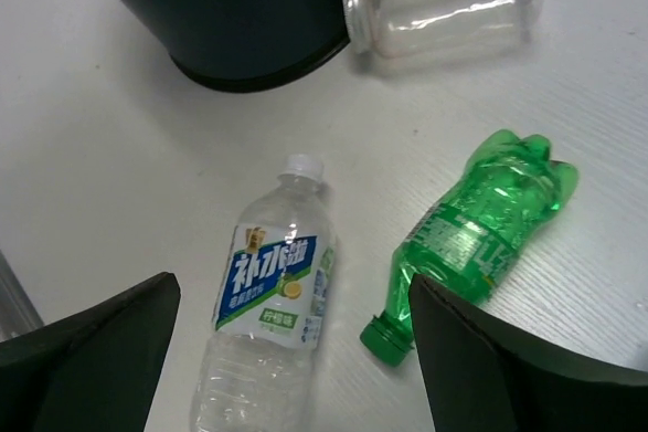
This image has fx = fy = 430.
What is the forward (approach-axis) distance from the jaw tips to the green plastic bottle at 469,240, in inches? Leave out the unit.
2.8
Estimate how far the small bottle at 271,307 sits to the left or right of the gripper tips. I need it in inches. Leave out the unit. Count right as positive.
-0.7
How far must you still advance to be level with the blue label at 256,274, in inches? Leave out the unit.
2.8
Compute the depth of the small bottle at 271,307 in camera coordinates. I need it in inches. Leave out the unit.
10.4
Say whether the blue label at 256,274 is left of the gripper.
yes
